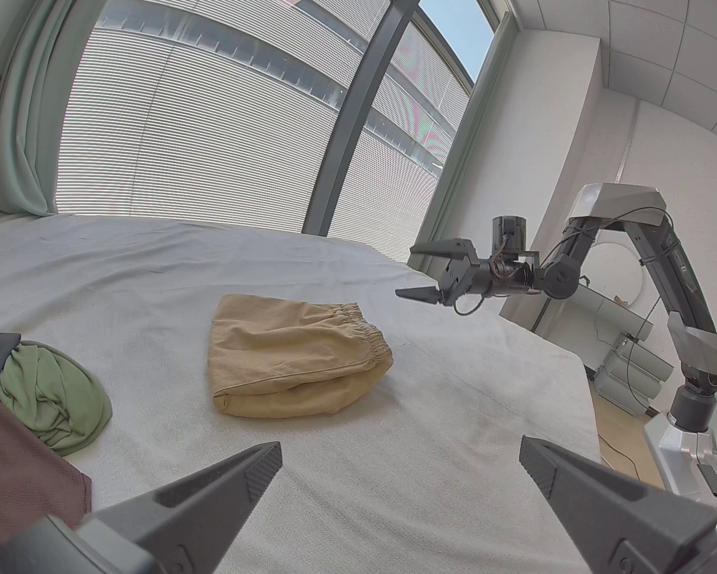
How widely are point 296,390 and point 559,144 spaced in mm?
2325

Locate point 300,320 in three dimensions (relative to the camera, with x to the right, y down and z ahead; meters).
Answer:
(-0.094, 0.053, 0.410)

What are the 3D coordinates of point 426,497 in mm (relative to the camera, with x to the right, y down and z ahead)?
(63, 213, 200)

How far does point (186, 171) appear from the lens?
97.1 cm

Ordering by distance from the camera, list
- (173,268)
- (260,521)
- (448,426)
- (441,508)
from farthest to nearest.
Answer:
(173,268)
(448,426)
(441,508)
(260,521)

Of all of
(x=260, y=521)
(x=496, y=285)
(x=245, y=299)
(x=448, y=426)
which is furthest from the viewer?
(x=245, y=299)

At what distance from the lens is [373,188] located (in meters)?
1.650

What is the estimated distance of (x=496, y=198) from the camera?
5.926 feet

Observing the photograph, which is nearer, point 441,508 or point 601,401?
point 441,508

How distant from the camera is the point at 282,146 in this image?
124.8 cm

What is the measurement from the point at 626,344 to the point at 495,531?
93.11 inches

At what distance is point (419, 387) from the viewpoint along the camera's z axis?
38.3 cm

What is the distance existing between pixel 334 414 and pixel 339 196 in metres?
1.385

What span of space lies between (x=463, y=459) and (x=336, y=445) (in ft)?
0.531

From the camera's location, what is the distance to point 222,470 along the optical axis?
6.4cm

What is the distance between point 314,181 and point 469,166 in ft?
4.252

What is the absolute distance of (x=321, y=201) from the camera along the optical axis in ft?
4.866

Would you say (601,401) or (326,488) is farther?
(601,401)

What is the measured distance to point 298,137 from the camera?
1283 mm

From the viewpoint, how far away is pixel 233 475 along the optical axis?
63 millimetres

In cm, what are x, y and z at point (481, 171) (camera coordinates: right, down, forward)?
(96.7, -96.8, 186.1)

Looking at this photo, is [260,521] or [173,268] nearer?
[260,521]

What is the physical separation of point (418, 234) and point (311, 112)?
1203 millimetres
